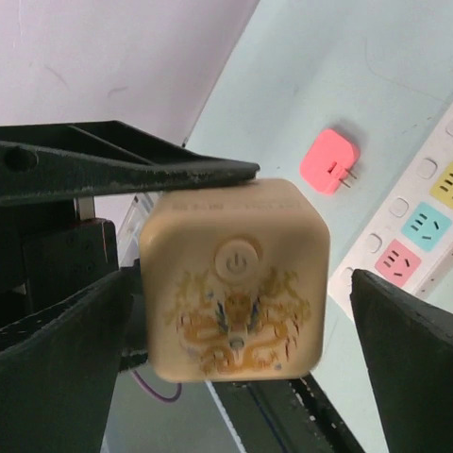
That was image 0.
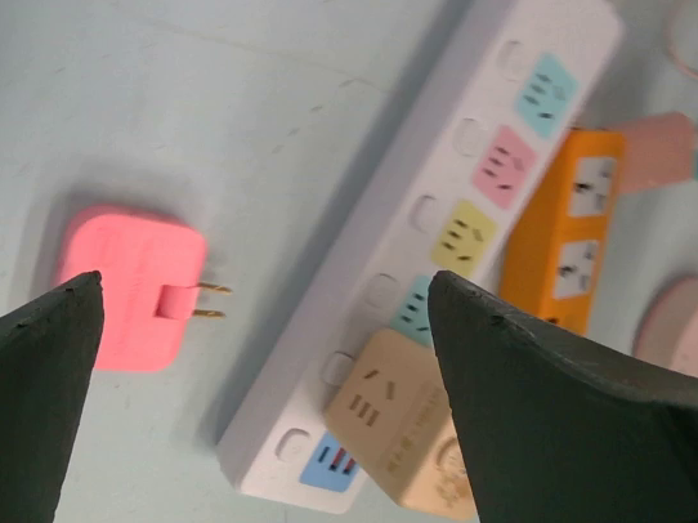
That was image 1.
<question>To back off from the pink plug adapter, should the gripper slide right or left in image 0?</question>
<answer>left</answer>
